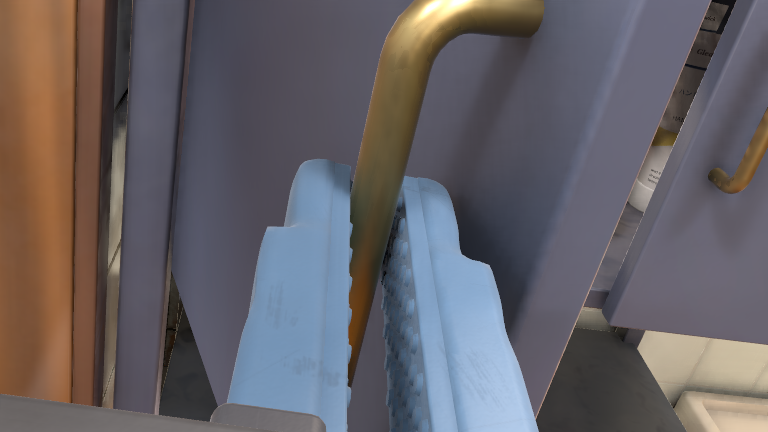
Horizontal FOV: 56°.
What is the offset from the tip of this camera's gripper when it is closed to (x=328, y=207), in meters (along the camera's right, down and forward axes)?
(-0.006, 0.000, -0.024)

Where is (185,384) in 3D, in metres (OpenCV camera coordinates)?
(-0.198, 0.168, 0.726)

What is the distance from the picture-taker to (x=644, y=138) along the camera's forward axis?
4.82 inches

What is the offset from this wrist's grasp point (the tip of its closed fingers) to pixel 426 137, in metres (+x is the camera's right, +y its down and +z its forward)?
(0.013, -0.016, 0.008)

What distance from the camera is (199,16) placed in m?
0.336

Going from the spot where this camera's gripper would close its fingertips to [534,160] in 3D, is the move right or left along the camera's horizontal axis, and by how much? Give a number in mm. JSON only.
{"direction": "right", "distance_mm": 30}

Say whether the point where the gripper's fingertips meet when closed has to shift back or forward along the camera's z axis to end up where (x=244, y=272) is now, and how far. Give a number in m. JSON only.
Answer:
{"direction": "forward", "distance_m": 0.135}

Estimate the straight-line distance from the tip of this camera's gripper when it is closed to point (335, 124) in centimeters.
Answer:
5.8

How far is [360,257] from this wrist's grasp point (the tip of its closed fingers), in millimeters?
18

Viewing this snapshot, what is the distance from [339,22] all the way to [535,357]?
0.107 m

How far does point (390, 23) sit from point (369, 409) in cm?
9.8

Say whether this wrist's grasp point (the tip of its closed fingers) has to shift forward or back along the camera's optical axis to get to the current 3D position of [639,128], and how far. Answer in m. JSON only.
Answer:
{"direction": "back", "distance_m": 0.032}

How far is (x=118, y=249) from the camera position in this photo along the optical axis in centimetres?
49.5

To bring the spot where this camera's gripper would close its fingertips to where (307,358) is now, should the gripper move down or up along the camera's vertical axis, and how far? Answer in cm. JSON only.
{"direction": "down", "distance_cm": 1.9}

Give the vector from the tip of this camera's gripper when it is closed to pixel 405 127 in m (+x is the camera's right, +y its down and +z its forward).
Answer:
(0.007, -0.014, -0.028)

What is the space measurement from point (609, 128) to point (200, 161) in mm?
258

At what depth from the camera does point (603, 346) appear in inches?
37.01

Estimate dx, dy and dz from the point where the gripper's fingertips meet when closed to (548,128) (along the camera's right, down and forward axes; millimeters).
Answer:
(32, -14, -28)

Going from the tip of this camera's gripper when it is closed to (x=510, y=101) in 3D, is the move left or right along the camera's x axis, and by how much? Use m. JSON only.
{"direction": "right", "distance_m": 0.027}

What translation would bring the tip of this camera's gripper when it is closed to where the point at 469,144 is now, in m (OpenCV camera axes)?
(0.021, -0.013, -0.007)
